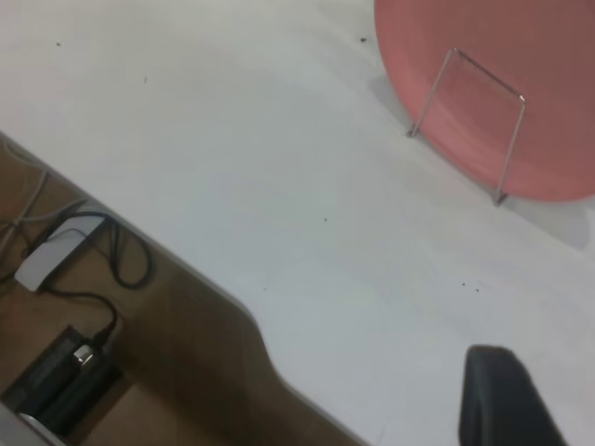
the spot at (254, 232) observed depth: 47.3 cm.
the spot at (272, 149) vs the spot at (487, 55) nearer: The spot at (487, 55).
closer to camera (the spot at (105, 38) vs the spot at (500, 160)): The spot at (500, 160).
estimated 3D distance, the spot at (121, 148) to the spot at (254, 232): 12.7 cm.
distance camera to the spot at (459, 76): 45.2 cm.
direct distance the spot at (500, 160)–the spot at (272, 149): 16.5 cm.
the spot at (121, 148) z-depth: 50.9 cm.
